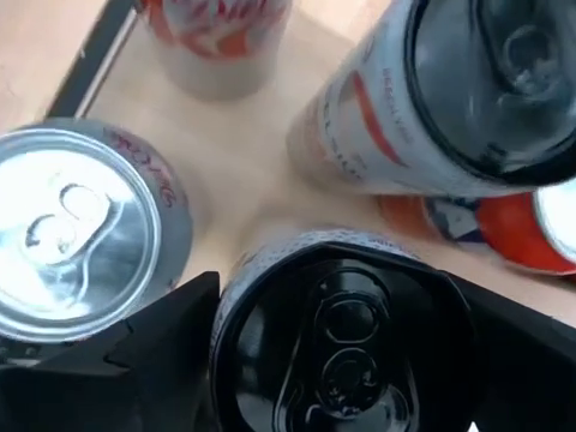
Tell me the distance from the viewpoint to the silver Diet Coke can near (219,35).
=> around 12.9 centimeters
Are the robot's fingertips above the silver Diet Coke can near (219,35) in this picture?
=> no
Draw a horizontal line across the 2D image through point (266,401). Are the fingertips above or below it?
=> above
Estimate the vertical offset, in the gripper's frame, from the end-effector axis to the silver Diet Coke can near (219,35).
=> 6.7 centimeters up
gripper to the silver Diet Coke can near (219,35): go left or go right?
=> left
